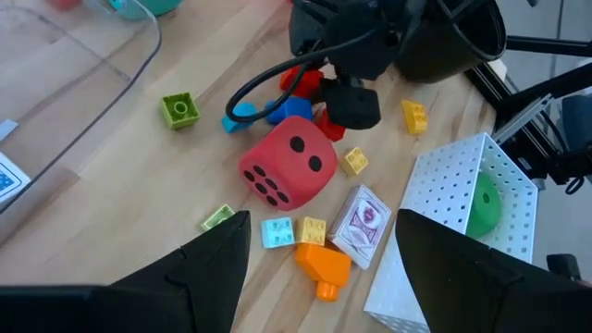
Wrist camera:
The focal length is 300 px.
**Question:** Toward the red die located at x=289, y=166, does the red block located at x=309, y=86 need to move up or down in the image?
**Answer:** down

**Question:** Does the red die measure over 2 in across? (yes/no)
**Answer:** yes

